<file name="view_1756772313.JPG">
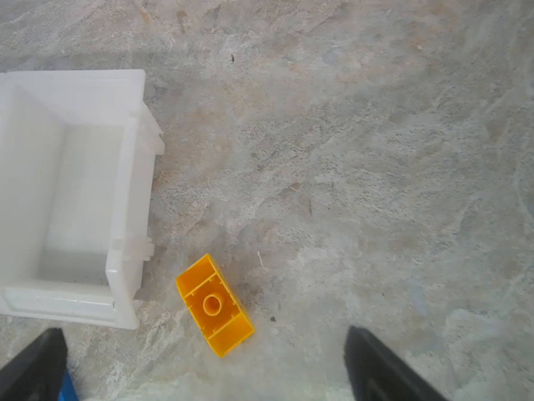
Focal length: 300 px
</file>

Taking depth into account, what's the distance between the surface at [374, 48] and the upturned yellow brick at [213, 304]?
0.268 metres.
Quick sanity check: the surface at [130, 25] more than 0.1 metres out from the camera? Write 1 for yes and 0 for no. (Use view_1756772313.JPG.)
1
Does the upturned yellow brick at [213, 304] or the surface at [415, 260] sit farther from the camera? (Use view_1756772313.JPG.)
The surface at [415, 260].
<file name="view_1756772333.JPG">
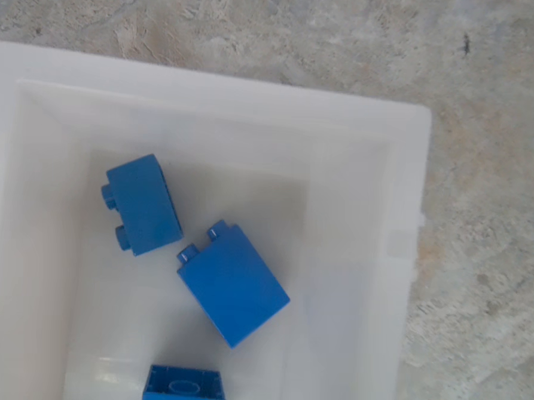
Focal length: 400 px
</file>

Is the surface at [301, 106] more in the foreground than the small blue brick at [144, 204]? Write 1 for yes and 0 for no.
1
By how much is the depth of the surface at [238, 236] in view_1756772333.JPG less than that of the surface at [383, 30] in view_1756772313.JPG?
0.144 metres.
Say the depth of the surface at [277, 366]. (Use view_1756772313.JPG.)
0.251 metres.
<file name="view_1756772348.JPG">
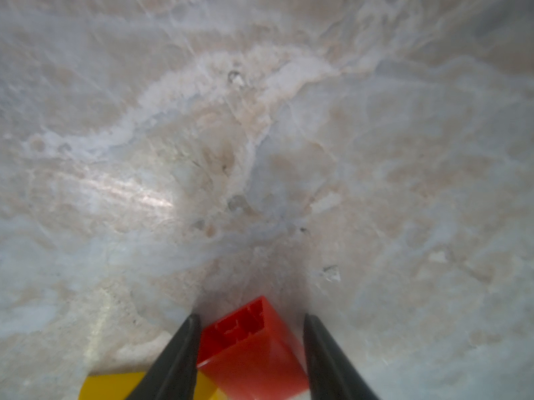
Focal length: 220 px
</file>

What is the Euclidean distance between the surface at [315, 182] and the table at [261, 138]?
0.023 metres.
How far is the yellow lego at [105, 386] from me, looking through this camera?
0.094 metres.
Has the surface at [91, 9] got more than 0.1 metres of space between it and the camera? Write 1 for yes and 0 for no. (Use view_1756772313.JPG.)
1
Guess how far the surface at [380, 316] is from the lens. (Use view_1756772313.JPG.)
0.262 metres.
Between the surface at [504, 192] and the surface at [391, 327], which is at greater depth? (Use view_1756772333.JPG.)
The surface at [504, 192].
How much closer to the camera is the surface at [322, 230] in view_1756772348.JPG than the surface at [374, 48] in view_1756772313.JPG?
0.223 metres.
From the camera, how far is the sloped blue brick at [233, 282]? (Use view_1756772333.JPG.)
0.165 metres.
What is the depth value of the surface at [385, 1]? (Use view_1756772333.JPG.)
0.203 metres.
